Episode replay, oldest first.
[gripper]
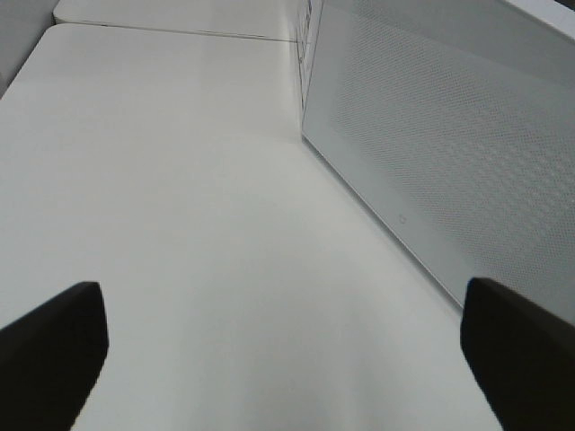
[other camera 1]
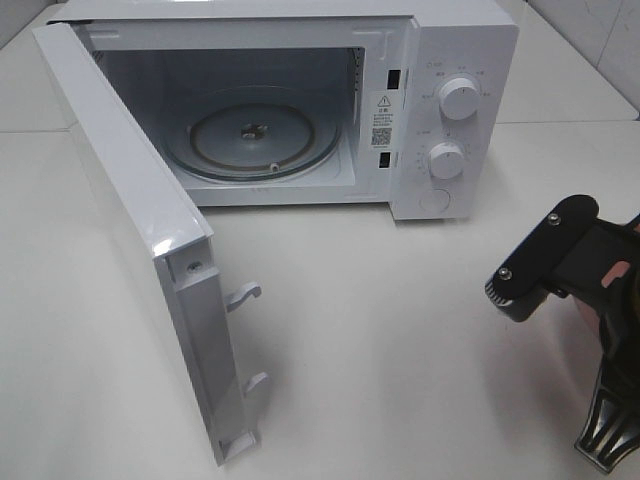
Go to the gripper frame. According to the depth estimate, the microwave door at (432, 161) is 37 centimeters from the camera.
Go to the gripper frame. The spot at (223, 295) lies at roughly 39 centimeters from the camera.
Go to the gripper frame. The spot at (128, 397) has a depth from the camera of 32 centimeters.
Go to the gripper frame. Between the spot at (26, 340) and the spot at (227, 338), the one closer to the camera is the spot at (26, 340).
